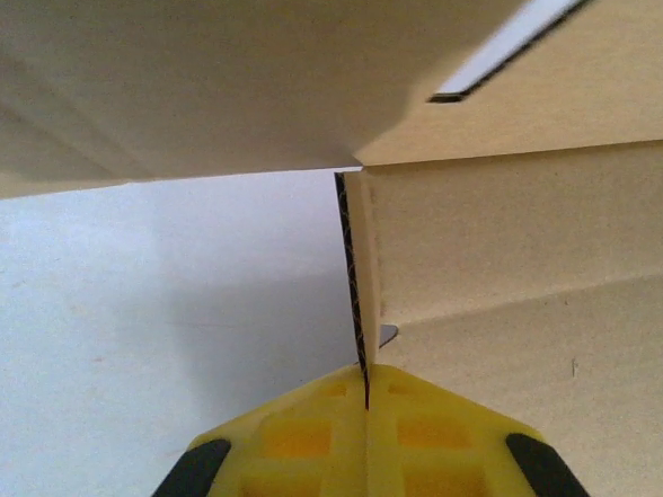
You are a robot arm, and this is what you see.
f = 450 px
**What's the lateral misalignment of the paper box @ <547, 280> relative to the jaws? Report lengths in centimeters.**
Right: 5.8 cm

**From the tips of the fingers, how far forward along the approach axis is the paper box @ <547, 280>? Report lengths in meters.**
0.053 m

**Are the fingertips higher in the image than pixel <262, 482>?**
Yes

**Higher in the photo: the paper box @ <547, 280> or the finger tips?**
The paper box @ <547, 280>

